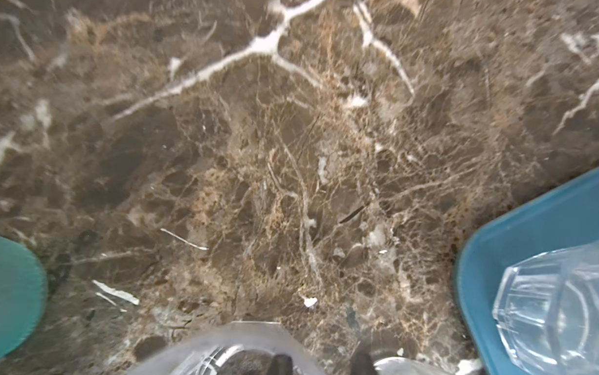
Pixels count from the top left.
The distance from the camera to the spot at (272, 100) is twenty-one centimetres.
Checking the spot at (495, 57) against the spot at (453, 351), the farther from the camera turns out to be the spot at (495, 57).
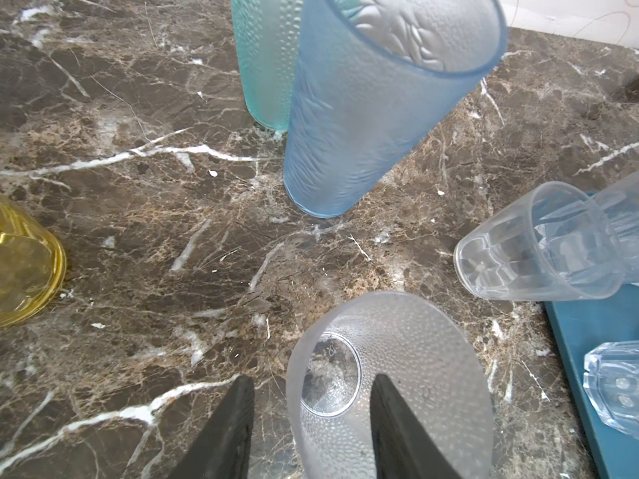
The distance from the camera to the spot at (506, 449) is twenty-one centimetres.
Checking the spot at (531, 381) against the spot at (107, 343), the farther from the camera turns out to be the spot at (531, 381).
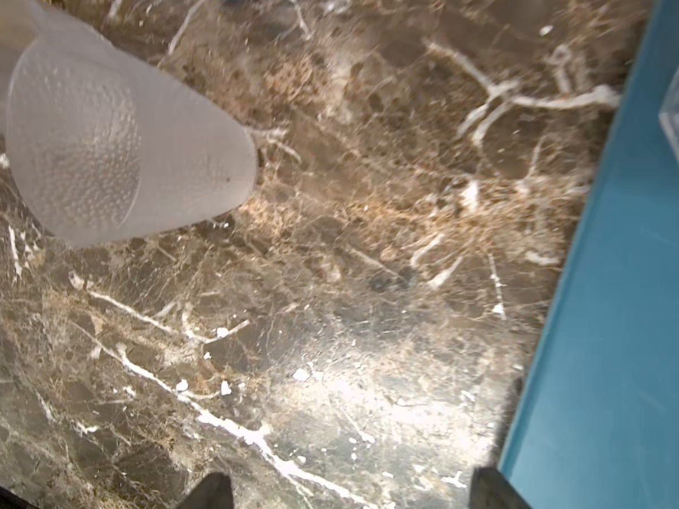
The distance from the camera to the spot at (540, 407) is nineteen centimetres.
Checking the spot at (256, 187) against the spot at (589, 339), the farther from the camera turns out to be the spot at (256, 187).
